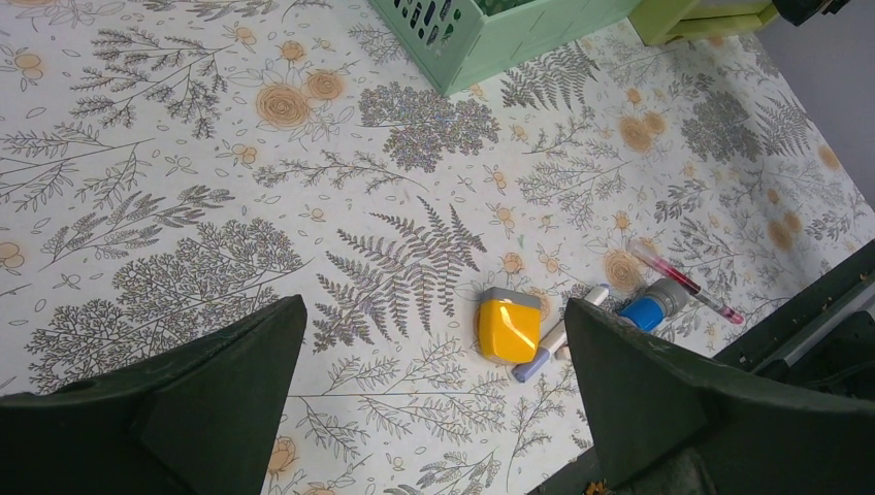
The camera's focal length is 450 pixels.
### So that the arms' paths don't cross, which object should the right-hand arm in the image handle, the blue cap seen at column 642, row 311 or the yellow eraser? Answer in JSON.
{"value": "the blue cap"}

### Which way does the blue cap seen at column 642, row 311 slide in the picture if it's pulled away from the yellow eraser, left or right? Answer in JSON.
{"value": "right"}

